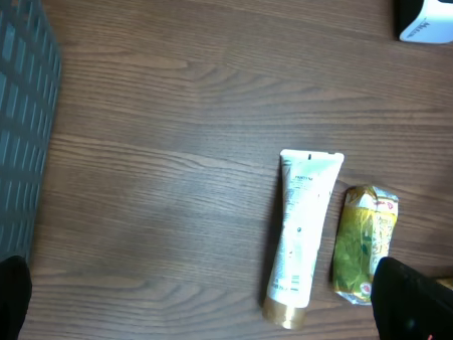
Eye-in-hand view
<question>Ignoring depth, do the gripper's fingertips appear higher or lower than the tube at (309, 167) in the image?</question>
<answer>Lower.</answer>
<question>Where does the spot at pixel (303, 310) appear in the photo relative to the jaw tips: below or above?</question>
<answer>Below.</answer>
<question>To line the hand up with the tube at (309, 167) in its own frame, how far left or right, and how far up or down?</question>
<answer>137mm right, 111mm down.</answer>
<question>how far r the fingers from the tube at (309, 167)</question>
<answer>333mm.</answer>
